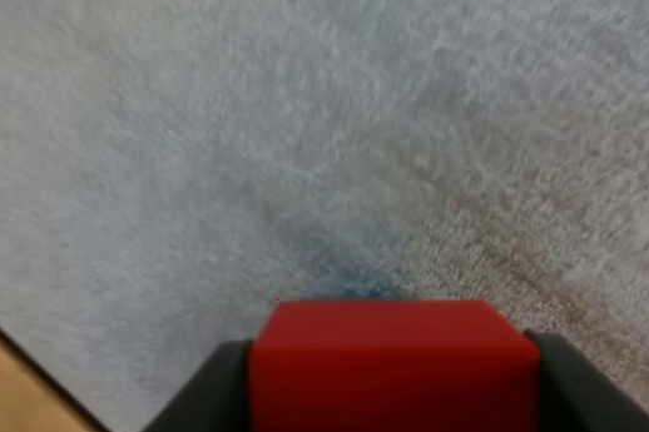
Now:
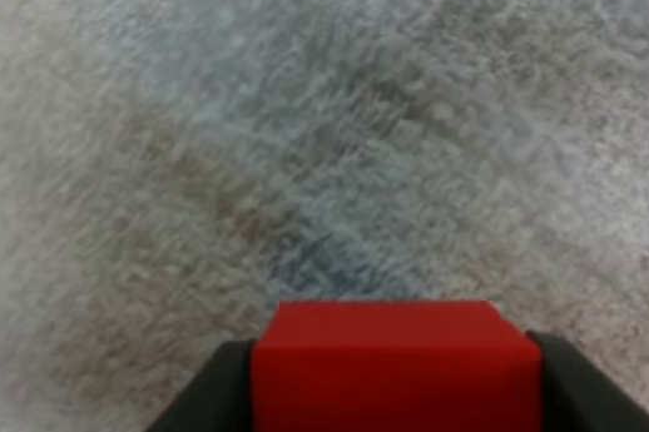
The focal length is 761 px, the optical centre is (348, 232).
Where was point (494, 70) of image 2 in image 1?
[459, 135]
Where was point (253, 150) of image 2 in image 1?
[292, 180]
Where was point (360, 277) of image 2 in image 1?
[359, 272]
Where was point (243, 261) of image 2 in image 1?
[280, 255]
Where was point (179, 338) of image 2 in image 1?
[232, 304]
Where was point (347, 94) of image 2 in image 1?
[358, 146]
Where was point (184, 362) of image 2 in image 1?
[235, 321]
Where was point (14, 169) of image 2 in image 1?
[135, 185]
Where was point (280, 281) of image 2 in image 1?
[304, 270]
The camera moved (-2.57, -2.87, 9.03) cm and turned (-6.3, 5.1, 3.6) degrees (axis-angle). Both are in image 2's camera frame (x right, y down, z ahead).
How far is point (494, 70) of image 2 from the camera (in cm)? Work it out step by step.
Same point in image 1: (459, 135)
Lens distortion: small
Without the rotation = (459, 135) rotated by (6.3, -5.1, -3.6) degrees = (383, 45)
Shift in x = 383 - 494 = -111 px
Pixels from centre = 383 - 348 = 35 px
Depth = (focal length * move right - pixels from centre * move ahead) / shift = (761 * (-2.57) - 35 * 9.03) / (-111) = (-1955.77 - 316.05) / (-111) = -2271.82 / (-111) = 20.5 cm
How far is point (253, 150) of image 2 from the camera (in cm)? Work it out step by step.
Same point in image 1: (292, 180)
Lens distortion: small
Without the rotation = (292, 180) rotated by (6.3, -5.1, -3.6) degrees = (216, 100)
Shift in y = 100 - 150 = -50 px
Pixels from centre = 100 - 232 = -132 px
Depth = (focal length * move down - pixels from centre * move ahead) / shift = (761 * (-2.87) - (-132) * 9.03) / (-50) = (-2184.07 - (-1191.96)) / (-50) = -992.11 / (-50) = 19.8 cm
